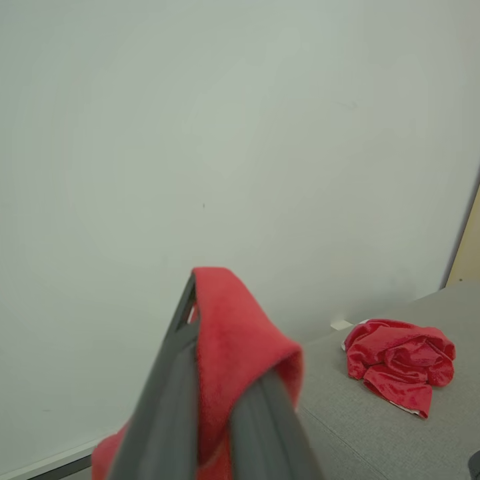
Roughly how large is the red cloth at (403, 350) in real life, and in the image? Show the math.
Real size ≈ 13.2 cm
Edges: (380, 395), (416, 325)
Apparent size = √((416 - 380)² + (395 - 325)²) = 79 px
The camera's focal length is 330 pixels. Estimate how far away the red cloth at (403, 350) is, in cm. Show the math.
Depth = focal length · real size / apparent size = 330 · 13.2 / 79 = 55.1 cm
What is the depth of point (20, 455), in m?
0.635
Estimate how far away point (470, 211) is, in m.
1.365
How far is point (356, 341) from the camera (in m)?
0.603
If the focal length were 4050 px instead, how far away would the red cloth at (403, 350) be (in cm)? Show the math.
Depth = focal length · real size / apparent size = 4050 · 13.2 / 79 = 676.7 cm
